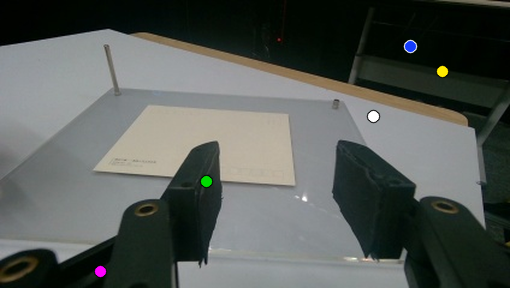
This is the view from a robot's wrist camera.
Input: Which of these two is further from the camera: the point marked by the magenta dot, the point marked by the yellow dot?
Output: The point marked by the yellow dot is further away.
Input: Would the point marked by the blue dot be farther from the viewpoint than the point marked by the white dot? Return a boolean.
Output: True
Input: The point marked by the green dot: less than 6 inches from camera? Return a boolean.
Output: True
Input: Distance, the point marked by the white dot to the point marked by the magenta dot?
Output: About 14.3 inches, straight-line.
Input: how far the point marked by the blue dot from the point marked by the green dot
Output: ~72.2 inches
